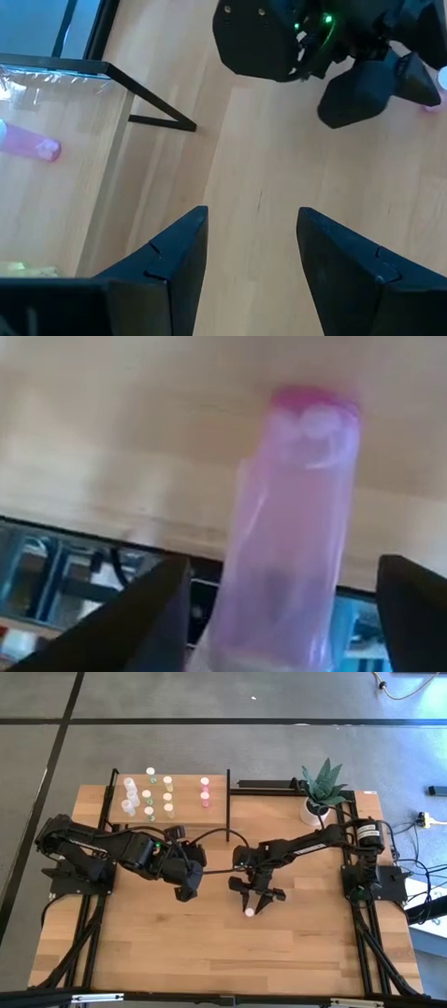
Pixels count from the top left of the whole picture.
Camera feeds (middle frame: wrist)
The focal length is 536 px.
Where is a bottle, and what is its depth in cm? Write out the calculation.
Position in the image: (286, 541)
Edge pixels: (232, 531), (342, 558)
Size in the image = √((342 − 232)² + (558 − 531)²) = 113 px
Physical size ≈ 2.5 cm
Distance from the camera = focal length × physical size / size in the image = 536 × 2.5 / 113 = 11.9 cm
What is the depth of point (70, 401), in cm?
16.3
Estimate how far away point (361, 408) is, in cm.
12.1
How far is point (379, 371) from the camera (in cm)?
10.5
